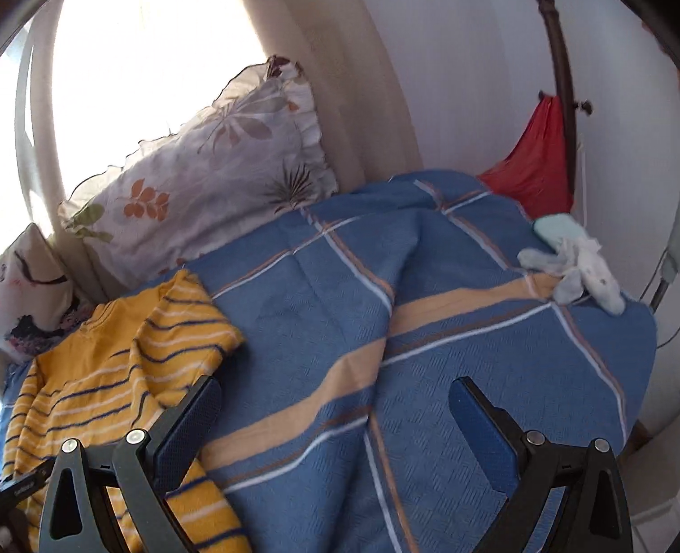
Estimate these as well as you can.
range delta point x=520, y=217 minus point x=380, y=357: 13.1cm
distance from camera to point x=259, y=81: 32.7cm
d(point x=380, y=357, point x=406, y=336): 3.0cm
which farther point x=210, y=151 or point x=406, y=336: point x=210, y=151
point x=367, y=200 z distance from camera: 39.4cm
